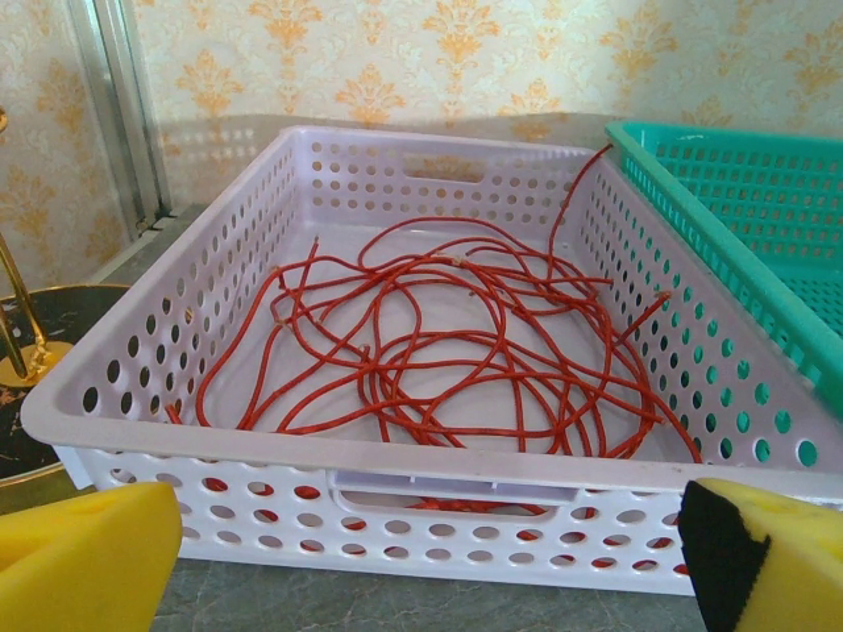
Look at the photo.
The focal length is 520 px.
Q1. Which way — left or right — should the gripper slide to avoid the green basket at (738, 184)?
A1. left

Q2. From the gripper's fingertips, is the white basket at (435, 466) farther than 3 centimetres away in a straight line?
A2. yep

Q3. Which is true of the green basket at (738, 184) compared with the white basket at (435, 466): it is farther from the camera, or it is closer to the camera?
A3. farther

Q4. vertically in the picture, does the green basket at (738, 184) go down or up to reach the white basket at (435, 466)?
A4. down

